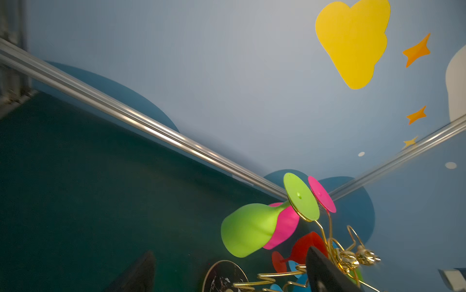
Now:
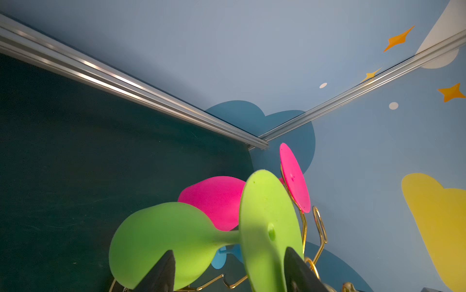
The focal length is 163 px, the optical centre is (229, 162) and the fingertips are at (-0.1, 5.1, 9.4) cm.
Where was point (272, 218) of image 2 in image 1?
[299, 192]
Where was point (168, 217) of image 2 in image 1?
[247, 208]
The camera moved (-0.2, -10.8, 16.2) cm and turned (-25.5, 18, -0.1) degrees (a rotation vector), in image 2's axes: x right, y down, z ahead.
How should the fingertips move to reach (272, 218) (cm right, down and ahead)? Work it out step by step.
Same point in image 1: (299, 192)
Lens distortion: small
Without the rotation = (299, 192) rotated by (25.5, -18, 0.1) degrees = (244, 118)
Parallax in y = 118 − 218 = -100 px
Pixels from centre = 118 − 162 = -44 px
Depth = (focal length × move down − pixels from centre × move ahead) / parallax = (163 × (-10.8) − (-44) × 16.2) / (-100) = (-1760.4 − (-712.8)) / (-100) = -1047.6 / (-100) = 10.5 cm
Right of the camera ≈ 2.8 cm
Down from the camera ≈ 3.4 cm
Offset = (right, down, depth) − fingertips = (2.8, 3.4, 10.5) − (-0.1, 5.1, 9.4) = (2.9, -1.7, 1.1) cm
Between the fingers? no
